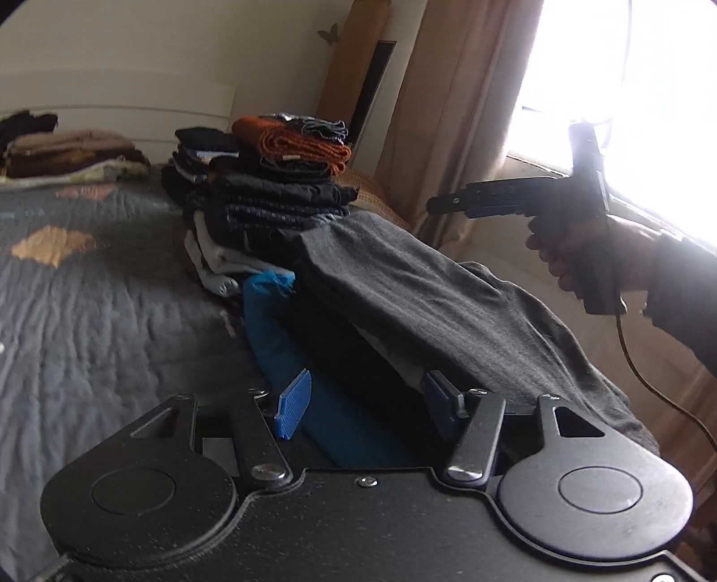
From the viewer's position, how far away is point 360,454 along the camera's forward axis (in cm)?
31.3

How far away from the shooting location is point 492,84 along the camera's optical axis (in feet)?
3.392

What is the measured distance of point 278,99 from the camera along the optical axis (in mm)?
1638

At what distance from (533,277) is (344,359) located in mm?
1010

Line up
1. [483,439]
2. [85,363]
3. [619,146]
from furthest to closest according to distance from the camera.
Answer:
1. [619,146]
2. [85,363]
3. [483,439]

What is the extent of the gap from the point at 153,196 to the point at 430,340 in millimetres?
1000

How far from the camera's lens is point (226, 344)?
427 mm

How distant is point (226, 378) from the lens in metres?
0.375

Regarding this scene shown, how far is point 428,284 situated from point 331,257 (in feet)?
0.389

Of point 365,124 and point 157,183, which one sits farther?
point 365,124

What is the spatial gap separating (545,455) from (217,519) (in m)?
0.070

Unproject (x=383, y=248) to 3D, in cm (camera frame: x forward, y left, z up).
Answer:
(42.2, -1.9, 6.0)

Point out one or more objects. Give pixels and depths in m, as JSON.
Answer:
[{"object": "grey garment", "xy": [425, 286], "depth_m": 0.390}, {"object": "blue garment", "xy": [286, 340], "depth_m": 0.427}]

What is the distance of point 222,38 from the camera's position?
1246 millimetres

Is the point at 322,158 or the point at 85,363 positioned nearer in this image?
the point at 85,363

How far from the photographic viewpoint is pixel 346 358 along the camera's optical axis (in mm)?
379

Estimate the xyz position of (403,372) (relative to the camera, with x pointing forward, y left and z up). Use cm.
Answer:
(32.5, -3.4, -7.5)

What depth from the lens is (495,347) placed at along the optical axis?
0.325 m
